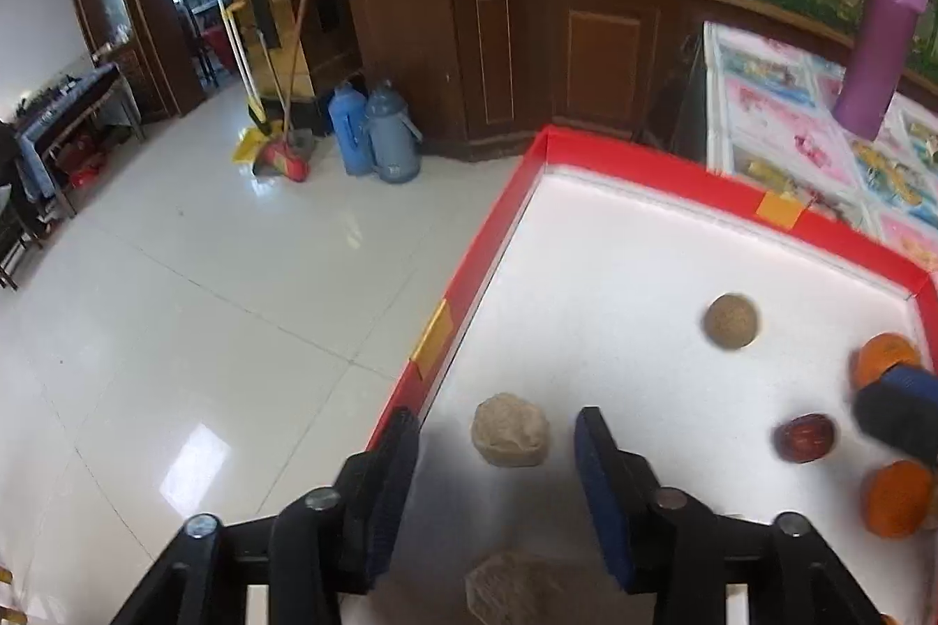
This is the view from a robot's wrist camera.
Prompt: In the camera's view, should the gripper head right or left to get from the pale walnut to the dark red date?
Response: right

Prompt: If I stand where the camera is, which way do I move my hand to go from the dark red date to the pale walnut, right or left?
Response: left

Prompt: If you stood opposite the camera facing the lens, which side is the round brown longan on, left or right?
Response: left

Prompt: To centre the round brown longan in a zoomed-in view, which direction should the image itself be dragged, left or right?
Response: left

